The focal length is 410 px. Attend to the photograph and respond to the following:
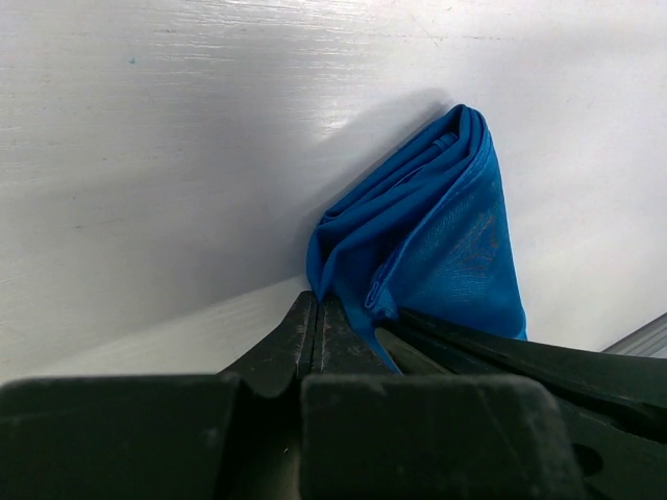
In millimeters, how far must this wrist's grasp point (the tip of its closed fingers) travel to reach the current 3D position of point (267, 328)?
32

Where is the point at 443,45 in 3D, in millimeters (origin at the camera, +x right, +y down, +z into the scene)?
(38, -74, 142)

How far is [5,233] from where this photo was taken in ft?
0.337

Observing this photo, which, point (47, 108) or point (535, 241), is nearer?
point (47, 108)

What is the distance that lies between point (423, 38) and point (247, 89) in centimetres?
6.4

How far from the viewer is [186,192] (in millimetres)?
121

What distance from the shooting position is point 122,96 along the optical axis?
101 millimetres

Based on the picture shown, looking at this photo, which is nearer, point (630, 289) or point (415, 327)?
point (415, 327)

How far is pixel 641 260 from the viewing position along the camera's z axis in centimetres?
37.8

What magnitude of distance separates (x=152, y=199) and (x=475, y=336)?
0.347ft

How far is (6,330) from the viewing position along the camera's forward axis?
0.377 ft

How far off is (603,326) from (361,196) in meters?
0.393

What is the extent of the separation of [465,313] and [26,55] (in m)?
0.168

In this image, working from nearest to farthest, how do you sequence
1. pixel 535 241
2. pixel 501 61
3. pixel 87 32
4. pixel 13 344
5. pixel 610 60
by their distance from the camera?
pixel 87 32, pixel 13 344, pixel 501 61, pixel 610 60, pixel 535 241

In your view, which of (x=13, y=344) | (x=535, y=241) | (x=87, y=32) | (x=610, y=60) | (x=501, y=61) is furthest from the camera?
(x=535, y=241)

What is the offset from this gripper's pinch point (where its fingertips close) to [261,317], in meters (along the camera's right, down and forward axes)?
(-0.024, 0.008, 0.013)

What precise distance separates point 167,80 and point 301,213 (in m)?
0.061

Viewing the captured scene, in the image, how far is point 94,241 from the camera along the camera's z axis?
115 millimetres

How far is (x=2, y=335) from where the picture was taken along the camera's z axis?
0.377ft

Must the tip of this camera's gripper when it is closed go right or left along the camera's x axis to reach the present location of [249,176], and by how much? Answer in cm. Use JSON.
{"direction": "left", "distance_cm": 2.2}

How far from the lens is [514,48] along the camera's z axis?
0.160 meters

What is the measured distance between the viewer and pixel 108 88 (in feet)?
0.323

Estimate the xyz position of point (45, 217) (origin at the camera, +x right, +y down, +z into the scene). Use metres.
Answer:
(-0.076, -0.010, 0.105)

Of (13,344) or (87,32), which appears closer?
(87,32)

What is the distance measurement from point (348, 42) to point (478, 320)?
0.420 ft

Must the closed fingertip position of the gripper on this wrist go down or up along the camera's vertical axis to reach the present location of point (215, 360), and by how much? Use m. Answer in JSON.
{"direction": "down", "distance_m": 0.026}

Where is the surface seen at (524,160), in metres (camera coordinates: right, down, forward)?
(0.094, -0.047, 0.202)
